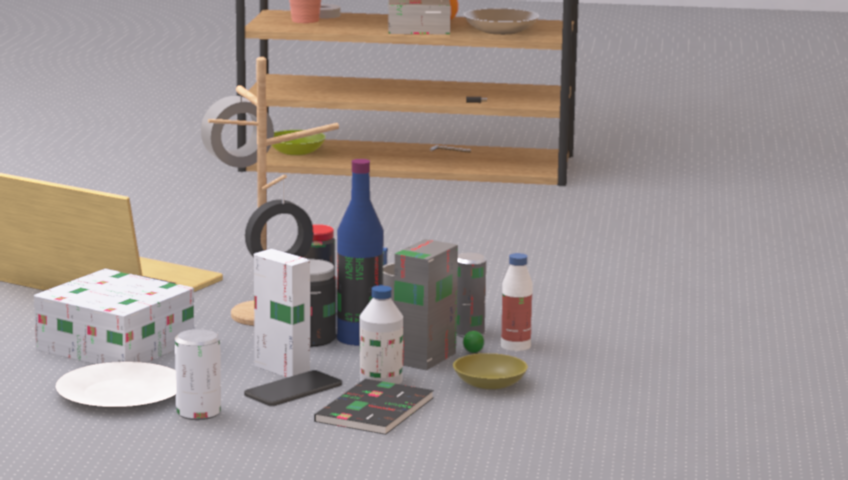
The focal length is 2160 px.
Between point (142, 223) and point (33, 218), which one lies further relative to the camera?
point (142, 223)

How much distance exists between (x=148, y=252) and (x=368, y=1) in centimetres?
272.7

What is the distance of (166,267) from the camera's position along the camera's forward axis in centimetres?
388.8

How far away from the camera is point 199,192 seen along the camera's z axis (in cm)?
443.5

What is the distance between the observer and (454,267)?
11.303ft

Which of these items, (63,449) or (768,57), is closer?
(63,449)

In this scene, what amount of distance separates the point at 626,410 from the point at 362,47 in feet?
9.245

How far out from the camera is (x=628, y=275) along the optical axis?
12.866 ft

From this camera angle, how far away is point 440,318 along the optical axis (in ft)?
11.251

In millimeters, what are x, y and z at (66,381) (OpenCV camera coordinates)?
(-546, 216, 3303)

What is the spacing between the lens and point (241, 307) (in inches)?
144.33

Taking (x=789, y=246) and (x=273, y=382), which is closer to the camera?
(x=273, y=382)

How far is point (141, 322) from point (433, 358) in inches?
18.26

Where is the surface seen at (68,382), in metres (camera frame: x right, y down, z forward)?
(-0.543, 0.217, 3.302)

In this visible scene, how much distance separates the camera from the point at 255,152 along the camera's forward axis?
12.063 ft

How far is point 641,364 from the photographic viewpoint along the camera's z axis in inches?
136.16

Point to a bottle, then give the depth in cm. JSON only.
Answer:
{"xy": [381, 338], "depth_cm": 331.8}

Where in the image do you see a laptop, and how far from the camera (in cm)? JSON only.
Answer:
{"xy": [75, 237], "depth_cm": 368.3}

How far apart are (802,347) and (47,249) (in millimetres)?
1294
